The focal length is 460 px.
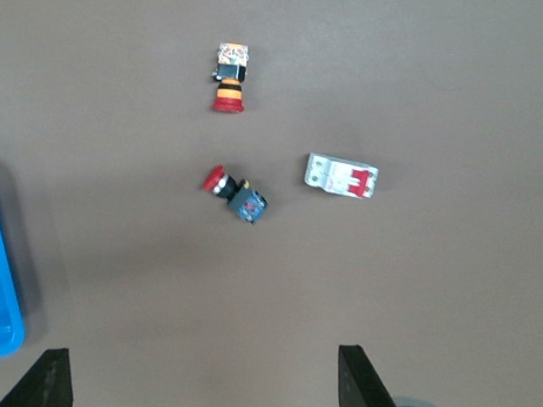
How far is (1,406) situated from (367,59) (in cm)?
53.1

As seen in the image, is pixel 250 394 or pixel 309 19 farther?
pixel 250 394

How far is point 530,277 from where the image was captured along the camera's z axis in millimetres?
633

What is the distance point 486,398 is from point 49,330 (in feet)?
2.03

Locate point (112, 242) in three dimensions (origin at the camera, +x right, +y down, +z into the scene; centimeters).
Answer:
(-21.0, 5.1, 58.3)

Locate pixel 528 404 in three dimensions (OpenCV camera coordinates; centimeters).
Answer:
(36.1, 28.3, 67.7)

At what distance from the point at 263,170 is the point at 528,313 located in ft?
1.35

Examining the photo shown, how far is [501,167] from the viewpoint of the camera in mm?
596

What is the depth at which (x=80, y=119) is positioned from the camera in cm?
54.5

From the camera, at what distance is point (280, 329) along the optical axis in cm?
62.6

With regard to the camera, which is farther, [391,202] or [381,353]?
[381,353]

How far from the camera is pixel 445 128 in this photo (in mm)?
580

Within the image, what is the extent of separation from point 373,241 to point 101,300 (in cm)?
37.1

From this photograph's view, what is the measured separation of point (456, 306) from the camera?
636 mm

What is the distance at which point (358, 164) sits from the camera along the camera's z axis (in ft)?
1.73

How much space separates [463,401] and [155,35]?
0.65 meters

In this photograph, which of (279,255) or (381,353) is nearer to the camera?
(279,255)

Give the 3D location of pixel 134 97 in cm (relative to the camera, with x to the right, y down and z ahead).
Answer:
(-16.9, -13.0, 54.4)

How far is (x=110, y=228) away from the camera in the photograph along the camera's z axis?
0.58m

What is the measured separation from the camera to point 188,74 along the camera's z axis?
543 mm

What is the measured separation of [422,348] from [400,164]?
0.853 feet
